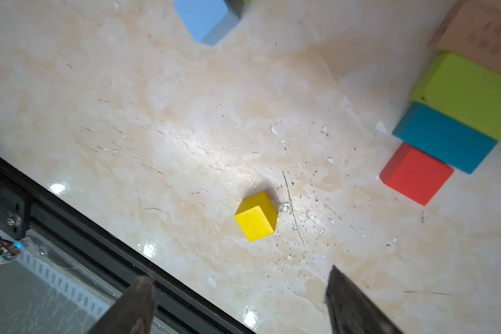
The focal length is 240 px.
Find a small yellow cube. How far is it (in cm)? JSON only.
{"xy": [256, 215], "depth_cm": 19.5}
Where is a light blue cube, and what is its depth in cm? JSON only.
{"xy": [208, 15], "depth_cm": 16.2}
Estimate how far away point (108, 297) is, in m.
0.302
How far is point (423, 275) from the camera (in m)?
0.196
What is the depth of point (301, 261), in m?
0.222
